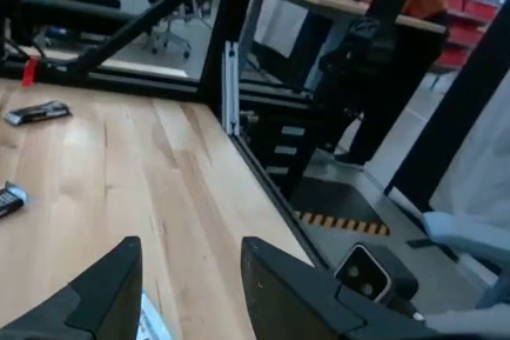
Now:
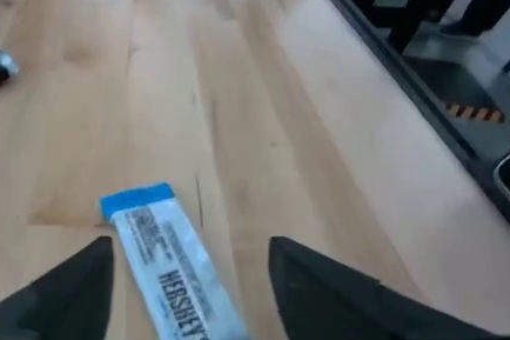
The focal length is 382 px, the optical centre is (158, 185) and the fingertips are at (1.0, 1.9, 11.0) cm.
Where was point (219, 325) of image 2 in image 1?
out of view
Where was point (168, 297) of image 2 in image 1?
out of view
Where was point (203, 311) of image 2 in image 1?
out of view
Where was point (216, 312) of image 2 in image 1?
out of view
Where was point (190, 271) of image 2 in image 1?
[157, 338]
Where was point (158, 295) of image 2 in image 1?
out of view
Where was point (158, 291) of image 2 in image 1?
out of view
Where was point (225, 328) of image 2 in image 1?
out of view
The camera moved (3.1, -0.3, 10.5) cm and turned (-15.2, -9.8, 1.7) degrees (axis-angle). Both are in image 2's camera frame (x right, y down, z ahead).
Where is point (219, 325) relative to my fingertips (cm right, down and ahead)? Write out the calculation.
In image 1: out of view, so can't triangulate
Depth ~ 13.5 cm
Right of the camera = (x - centre x) * depth / focal length = (219 - 158) * 13.5 / 382 = 2.2 cm
Down from the camera = (y - centre y) * depth / focal length = (325 - 185) * 13.5 / 382 = 4.9 cm
From the fingertips = (right, down, depth) - fingertips = (2.2, 4.9, 13.5) - (1.0, 1.9, 11.0) = (1.2, 3.0, 2.5) cm
Would the fingertips close on that exact spot? no
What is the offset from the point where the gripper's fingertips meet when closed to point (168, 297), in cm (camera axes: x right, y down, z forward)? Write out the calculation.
In image 1: out of view, so can't triangulate
Depth ~ 14.0 cm
Right of the camera = (x - centre x) * depth / focal length = (168 - 158) * 14.0 / 382 = 0.4 cm
Down from the camera = (y - centre y) * depth / focal length = (297 - 185) * 14.0 / 382 = 4.1 cm
From the fingertips = (right, down, depth) - fingertips = (0.4, 4.1, 14.0) - (1.0, 1.9, 11.0) = (-0.6, 2.2, 3.0) cm
Would the fingertips close on that exact spot? no
